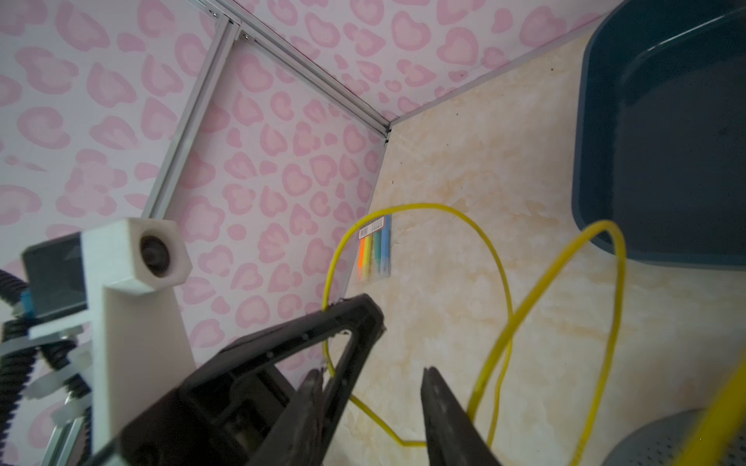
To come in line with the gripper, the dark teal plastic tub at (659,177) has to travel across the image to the left.
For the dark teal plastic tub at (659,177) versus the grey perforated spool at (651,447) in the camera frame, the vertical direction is up.
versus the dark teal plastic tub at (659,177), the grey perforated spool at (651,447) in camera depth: closer
